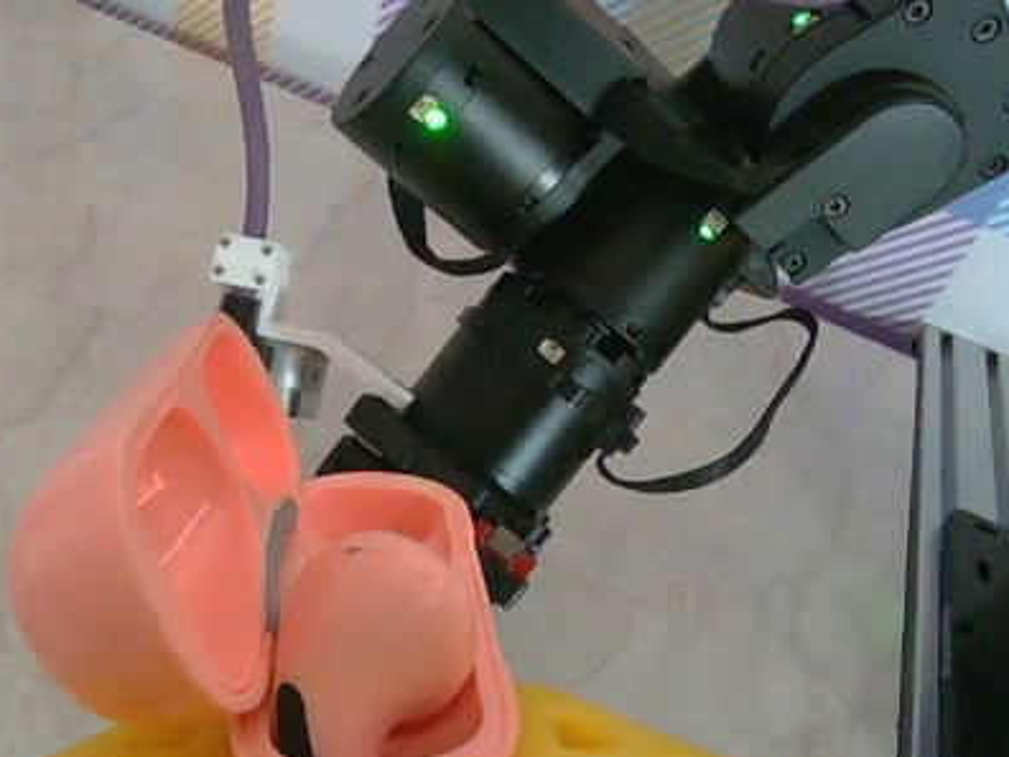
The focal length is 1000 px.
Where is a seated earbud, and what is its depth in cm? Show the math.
Location: (378, 628)
Opposite edges: (276, 649), (472, 649)
Span in pixels = 472 − 276 = 196 px
True span ≈ 1.5 cm
Distance = focal length × true span / span in pixels = 1000 × 1.5 / 196 = 7.7 cm
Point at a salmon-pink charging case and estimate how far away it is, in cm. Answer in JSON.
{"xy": [141, 577], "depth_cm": 6.2}
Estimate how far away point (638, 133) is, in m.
0.264
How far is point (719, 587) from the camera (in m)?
0.431
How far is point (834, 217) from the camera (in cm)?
25.4
